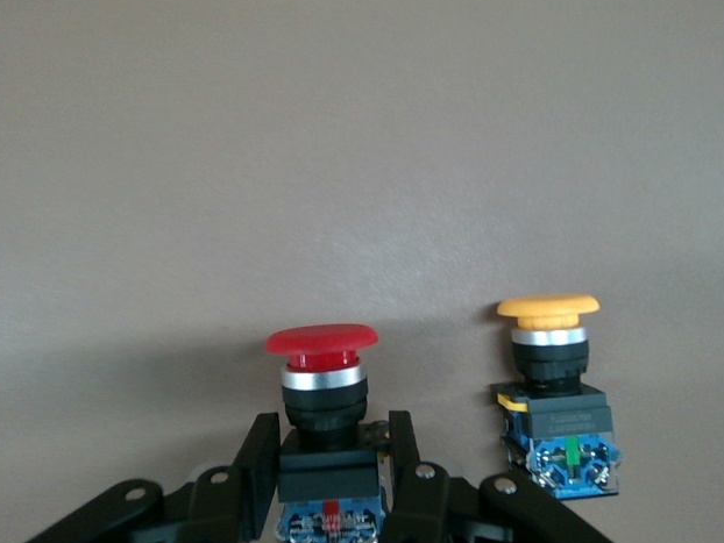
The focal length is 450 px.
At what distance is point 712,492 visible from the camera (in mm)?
198

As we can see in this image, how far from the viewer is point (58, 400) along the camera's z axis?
0.19 m

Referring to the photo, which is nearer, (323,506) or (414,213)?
(323,506)

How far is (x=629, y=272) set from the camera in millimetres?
204

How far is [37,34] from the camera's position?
0.656ft

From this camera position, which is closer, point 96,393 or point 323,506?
point 323,506

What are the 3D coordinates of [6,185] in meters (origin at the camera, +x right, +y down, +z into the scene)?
(-0.154, -0.037, 0.193)

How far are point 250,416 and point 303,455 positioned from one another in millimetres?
56

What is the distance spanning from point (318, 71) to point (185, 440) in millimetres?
172

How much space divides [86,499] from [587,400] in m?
0.20

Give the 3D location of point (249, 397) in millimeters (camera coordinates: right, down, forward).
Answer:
(-48, 53, 191)

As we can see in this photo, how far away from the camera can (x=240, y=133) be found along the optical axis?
7.91 inches

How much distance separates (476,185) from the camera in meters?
0.20

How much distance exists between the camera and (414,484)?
0.365 ft

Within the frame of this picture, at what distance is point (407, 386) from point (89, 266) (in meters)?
0.15

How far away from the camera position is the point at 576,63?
212 millimetres

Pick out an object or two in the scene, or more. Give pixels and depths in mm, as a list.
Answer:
- yellow-capped button [547, 308]: 173 mm
- red button [321, 341]: 145 mm
